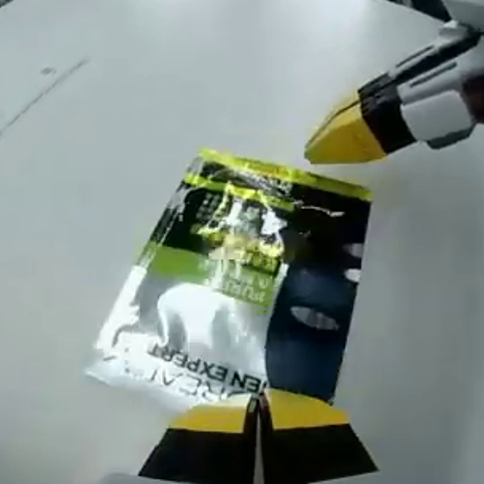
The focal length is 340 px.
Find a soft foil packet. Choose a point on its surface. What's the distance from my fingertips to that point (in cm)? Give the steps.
Where the fingertips would meet: pixel (241, 377), depth ≈ 12.4 cm
Soft foil packet: pixel (236, 303), depth ≈ 17.0 cm
Forward = object depth - fingertip depth = 17.0 - 12.4 = 4.6 cm
Right of the fingertips ≈ -0.4 cm
Down from the fingertips ≈ -2.2 cm
Distance = √(forward² + right² + down²) = √(4.6² + (-0.4)² + (-2.2)²) = 5.1 cm
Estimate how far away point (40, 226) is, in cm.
19.1
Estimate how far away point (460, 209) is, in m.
0.210
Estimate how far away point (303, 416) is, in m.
0.088
